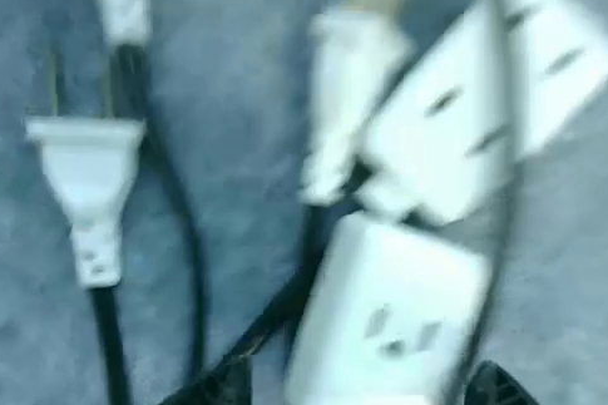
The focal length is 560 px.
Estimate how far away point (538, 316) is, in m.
0.137
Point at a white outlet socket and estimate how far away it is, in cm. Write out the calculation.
Position in the image: (384, 331)
Endpoints: (299, 324), (449, 378)
Size in the image = sqrt((449 - 299)**2 + (378 - 324)**2) = 159 px
Actual size ~ 3.4 cm
Distance = focal length * actual size / size in the image = 560 * 3.4 / 159 = 12.0 cm
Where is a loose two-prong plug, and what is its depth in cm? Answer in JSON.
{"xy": [83, 168], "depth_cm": 12.4}
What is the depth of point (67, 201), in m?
0.126
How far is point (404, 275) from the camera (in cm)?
11.2
